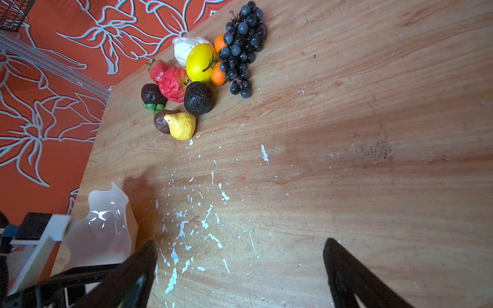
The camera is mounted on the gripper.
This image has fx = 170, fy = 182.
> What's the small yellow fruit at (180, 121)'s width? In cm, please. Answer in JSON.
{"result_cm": 5.0}
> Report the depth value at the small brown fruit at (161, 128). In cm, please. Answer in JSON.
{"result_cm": 38.2}
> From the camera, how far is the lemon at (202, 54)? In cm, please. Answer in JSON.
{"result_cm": 34.9}
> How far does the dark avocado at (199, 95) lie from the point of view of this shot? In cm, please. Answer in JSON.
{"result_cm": 31.9}
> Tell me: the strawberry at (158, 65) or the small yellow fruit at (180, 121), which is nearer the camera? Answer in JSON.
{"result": "small yellow fruit"}
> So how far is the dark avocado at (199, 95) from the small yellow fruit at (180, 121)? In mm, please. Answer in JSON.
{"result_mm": 61}
